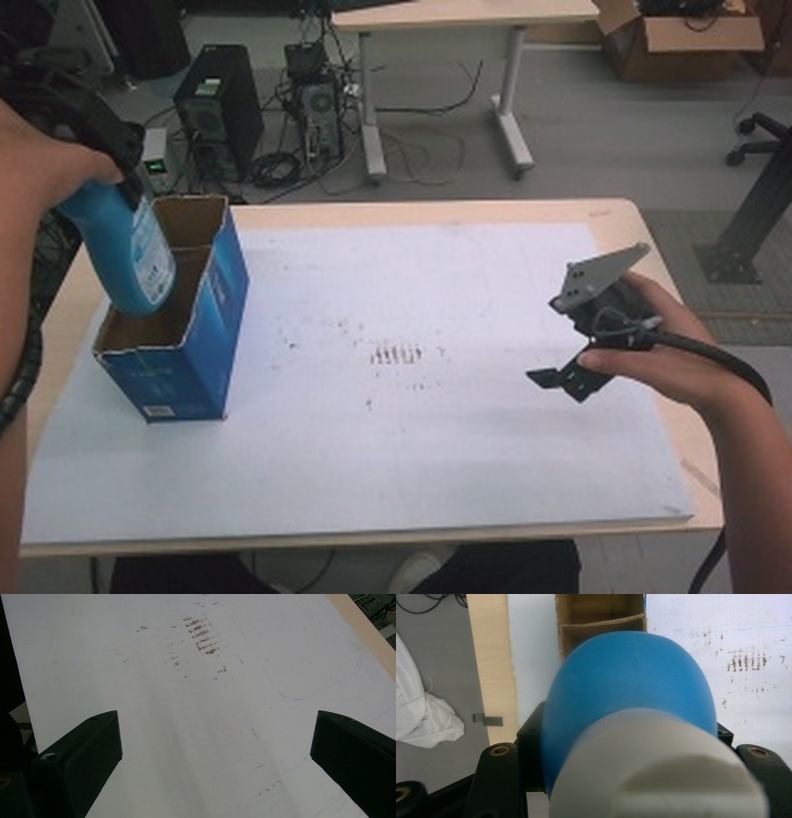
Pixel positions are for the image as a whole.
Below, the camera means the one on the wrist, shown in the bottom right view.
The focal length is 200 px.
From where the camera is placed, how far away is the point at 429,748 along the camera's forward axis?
3.858 ft

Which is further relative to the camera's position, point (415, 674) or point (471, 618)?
point (415, 674)

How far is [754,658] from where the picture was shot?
38.0 cm

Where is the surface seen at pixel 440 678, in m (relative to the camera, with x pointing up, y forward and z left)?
(0.151, 1.091, 0.835)

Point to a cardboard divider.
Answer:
(601,621)

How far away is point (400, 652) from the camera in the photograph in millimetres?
1049

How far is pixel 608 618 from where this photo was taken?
376 mm

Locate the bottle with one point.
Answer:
(629, 688)

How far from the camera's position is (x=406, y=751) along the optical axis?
3.878ft

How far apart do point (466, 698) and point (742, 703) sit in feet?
4.007

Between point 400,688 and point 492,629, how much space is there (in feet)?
3.409

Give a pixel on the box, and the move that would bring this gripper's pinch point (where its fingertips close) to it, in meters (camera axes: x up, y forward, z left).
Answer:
[601, 608], offset (0.188, 0.260, -0.005)

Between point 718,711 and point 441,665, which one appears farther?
point 441,665

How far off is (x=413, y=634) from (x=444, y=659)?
197mm

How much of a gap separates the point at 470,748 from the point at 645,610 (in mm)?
1275

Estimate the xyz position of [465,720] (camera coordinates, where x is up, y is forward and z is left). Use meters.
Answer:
(-0.080, 1.134, 0.724)

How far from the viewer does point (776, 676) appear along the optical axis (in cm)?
38.5

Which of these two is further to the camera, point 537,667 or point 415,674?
point 415,674

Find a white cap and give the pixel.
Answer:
(656,771)

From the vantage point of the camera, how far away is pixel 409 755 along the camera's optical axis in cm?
118.8

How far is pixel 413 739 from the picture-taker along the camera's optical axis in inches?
44.32
